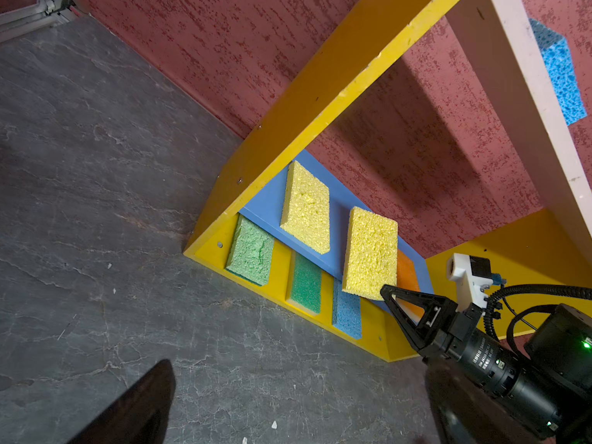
From the jaws, how far left or right is the yellow sponge seen at column 304, row 222 in meters? right: 0.009 metres
How far sideways, vertically and forward or back is the blue sponge seen at column 551, row 42 from the tool tip in meters? right: 0.175 metres, up: 0.111 metres, forward: 0.148 metres
From this vantage point, how far off is the yellow sponge seen at column 304, row 222 in meters? 0.341 metres
find the forward offset of the green sponge seen at column 250, row 256 from the fingertips along the gripper's pointing direction
Measure in meters. 0.295 metres
Tell me which way, left or right, the TCP should go for the green sponge seen at column 250, row 256. left
